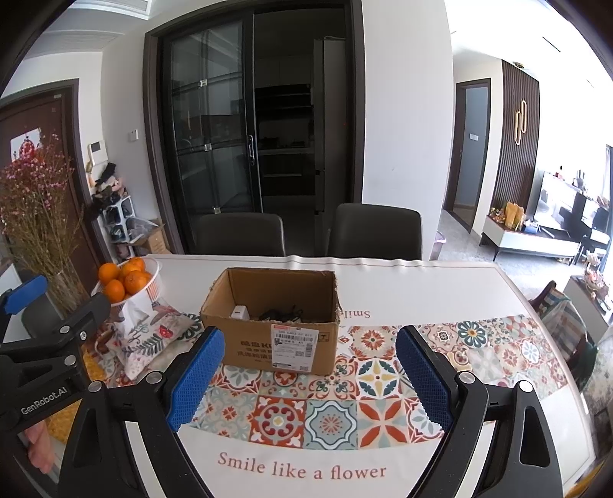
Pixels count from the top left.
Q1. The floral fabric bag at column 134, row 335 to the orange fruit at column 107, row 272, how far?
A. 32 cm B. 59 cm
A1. A

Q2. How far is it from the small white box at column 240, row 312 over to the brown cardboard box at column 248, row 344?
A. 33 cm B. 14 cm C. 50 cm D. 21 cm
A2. B

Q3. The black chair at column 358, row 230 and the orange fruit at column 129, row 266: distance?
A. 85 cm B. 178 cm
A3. A

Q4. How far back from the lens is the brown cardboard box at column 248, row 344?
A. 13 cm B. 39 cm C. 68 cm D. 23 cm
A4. B

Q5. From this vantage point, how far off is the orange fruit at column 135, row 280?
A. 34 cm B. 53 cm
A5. B

